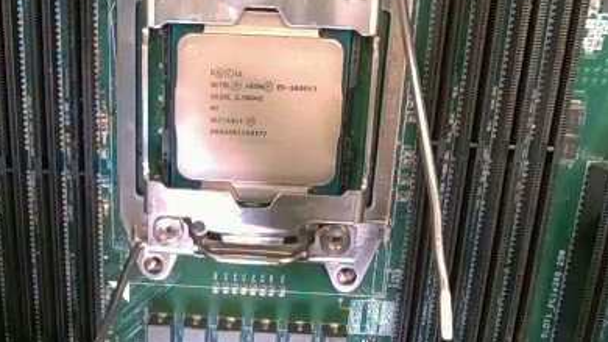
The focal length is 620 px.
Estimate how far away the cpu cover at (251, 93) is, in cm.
16.3
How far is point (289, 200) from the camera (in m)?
0.16
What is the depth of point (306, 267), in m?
0.18
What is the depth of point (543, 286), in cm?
17.6
